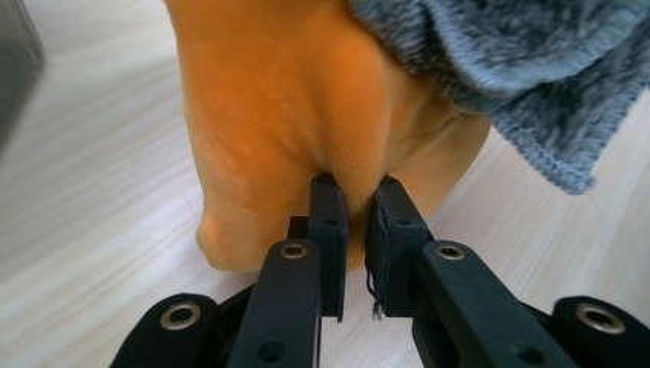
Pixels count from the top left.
A straight line from the orange cloth near (292, 115) to the spot at pixel (255, 177) would be 2.3cm long.
The orange cloth near (292, 115) has a depth from the camera of 10.6cm.
The distance from the camera to the spot at pixel (60, 298) exceeds that to the spot at pixel (308, 43) by 3.5cm.
The estimated depth of the spot at pixel (63, 287) from the camera is 13.5cm.
In this image, the depth of the spot at pixel (255, 177) is roughly 9.8cm.
The z-distance from the camera to the spot at pixel (262, 129) is 10.4cm.
Along the camera's viewing axis, the spot at pixel (278, 269) is 6.6cm out.
The depth of the spot at pixel (26, 213) is 14.7cm.
